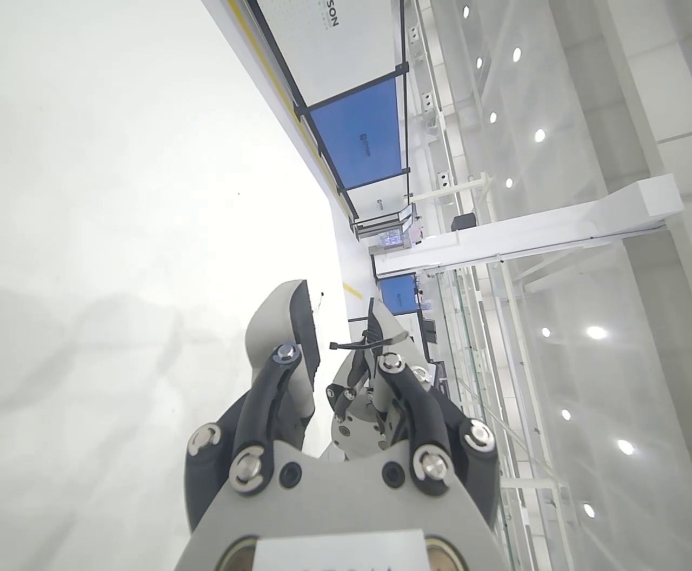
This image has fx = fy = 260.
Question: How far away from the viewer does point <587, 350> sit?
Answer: 283.6 centimetres

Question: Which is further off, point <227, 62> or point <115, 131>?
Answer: Point <227, 62>

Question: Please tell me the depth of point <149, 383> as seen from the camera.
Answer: 17.2 centimetres

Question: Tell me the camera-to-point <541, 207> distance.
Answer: 307.9 centimetres

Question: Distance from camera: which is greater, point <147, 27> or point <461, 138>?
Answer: Point <461, 138>

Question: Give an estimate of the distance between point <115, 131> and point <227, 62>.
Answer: 24.3 centimetres

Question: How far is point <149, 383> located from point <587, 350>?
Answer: 410.4 centimetres

